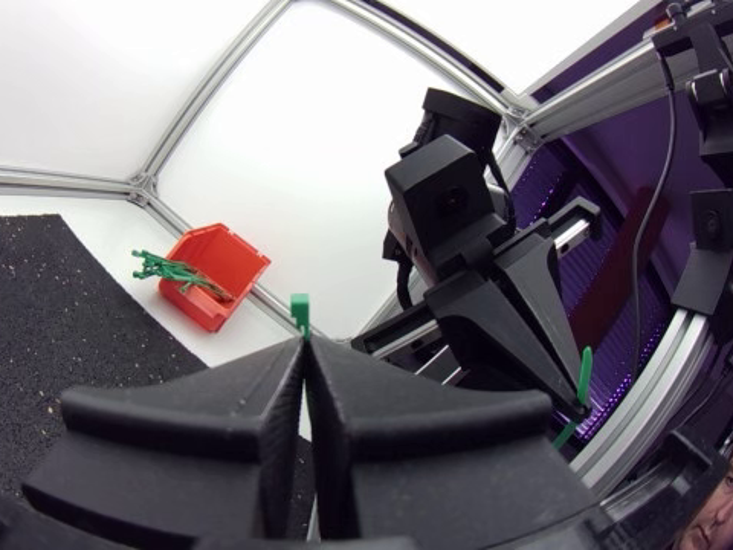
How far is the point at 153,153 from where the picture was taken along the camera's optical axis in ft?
2.420

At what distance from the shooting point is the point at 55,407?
0.203m

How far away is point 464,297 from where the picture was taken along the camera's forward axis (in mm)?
156

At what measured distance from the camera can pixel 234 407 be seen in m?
0.045

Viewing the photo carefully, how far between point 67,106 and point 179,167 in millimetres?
393

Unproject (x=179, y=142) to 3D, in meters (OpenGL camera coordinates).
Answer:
(-0.485, 0.349, -0.768)

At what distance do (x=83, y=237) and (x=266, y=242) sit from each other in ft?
1.459

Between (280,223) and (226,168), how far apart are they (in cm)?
20.0

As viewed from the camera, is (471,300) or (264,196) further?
(264,196)

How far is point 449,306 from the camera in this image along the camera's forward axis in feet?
0.519

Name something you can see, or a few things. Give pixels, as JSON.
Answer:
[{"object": "red box", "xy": [214, 274]}]

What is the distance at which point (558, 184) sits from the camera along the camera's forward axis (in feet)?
8.239

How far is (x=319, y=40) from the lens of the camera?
0.741m

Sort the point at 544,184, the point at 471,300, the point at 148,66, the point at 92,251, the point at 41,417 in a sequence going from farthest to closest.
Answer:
the point at 544,184, the point at 148,66, the point at 92,251, the point at 41,417, the point at 471,300

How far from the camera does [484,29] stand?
56.2cm

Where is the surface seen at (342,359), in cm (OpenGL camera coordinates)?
(-0.5, -2.0, -8.1)

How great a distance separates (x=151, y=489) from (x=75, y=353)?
38.0 centimetres

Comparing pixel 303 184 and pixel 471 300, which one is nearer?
pixel 471 300
